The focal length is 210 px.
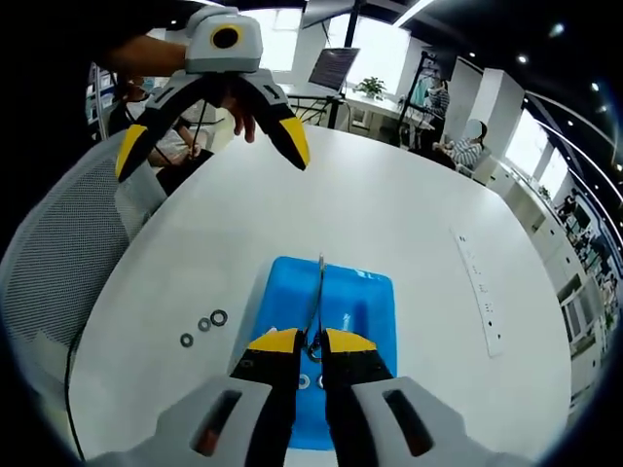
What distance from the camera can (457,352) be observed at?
19.3 centimetres

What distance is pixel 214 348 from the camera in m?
0.167

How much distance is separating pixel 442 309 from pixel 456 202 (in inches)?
15.32

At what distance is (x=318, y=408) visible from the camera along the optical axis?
0.142 metres

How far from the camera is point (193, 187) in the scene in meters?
0.333

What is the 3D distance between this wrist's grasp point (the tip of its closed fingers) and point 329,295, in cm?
10.0

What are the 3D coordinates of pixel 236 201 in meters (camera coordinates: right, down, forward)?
(-0.129, -0.059, 0.323)

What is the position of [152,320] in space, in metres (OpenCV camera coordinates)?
(-0.181, 0.094, 0.165)

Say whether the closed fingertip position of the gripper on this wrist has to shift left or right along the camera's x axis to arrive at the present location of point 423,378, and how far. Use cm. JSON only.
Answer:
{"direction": "right", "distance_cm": 12.4}

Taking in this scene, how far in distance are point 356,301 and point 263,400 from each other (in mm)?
192

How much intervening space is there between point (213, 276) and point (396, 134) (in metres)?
2.167

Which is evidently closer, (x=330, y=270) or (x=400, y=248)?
(x=330, y=270)

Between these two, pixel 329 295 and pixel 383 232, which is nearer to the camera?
pixel 329 295

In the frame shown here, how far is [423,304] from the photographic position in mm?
244

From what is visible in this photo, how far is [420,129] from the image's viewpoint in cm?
183.3

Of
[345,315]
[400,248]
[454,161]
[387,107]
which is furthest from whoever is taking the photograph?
[387,107]

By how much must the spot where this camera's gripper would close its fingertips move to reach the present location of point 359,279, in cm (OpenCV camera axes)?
(4.4, -1.8, 7.9)

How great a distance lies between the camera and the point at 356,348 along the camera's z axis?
0.086 metres

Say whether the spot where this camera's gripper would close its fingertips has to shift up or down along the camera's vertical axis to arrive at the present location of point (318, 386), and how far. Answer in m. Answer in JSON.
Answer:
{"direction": "down", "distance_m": 0.080}

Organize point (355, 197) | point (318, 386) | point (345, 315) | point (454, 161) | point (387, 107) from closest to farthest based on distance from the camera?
point (318, 386) < point (345, 315) < point (355, 197) < point (454, 161) < point (387, 107)

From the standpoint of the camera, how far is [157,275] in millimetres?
204

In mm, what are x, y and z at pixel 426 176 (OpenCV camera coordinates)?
(357, -191, 557)

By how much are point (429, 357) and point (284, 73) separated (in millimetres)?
4628

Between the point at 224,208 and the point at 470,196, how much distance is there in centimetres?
74.9

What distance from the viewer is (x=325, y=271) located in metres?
0.201

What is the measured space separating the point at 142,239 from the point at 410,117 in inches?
87.05
